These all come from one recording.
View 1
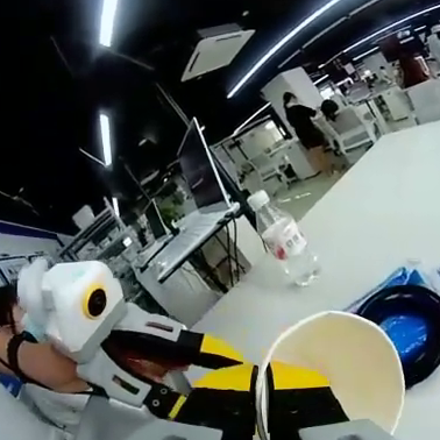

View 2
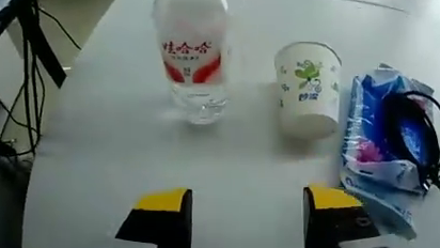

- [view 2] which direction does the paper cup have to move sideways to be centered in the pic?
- Left
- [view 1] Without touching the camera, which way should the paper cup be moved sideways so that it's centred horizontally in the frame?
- Left
